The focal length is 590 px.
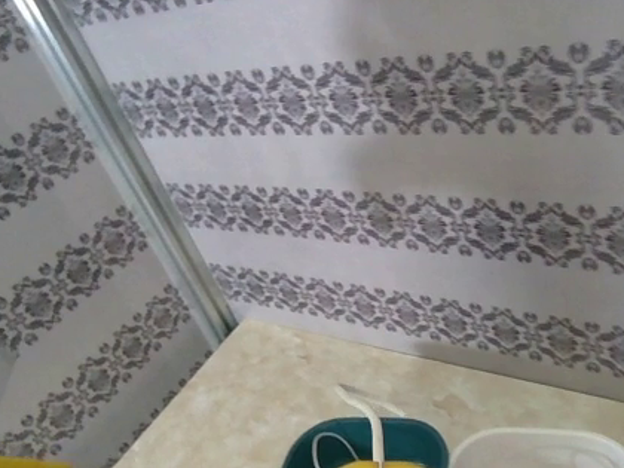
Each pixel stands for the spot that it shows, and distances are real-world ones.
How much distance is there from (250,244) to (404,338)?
0.755ft

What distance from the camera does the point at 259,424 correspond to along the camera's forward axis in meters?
0.706

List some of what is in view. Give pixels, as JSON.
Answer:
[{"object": "white cable", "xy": [376, 433]}]

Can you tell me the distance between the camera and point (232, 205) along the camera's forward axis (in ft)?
2.407

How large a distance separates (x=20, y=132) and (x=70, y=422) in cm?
35.2

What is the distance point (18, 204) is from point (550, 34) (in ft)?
1.874

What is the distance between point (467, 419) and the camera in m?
0.610

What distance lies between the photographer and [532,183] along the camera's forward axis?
48.0 centimetres

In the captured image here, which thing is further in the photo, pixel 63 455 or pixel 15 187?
pixel 63 455

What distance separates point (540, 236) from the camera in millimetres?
506

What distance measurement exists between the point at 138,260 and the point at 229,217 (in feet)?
0.489

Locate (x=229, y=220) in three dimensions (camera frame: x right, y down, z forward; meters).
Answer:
(-0.102, -0.016, 0.755)

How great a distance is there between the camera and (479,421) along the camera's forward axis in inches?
23.73

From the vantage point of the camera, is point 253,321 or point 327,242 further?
point 253,321

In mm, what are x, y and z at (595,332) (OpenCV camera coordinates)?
(272, 94, 531)

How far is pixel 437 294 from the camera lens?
62.6cm

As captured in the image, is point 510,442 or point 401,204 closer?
point 510,442

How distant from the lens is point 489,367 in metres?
0.647
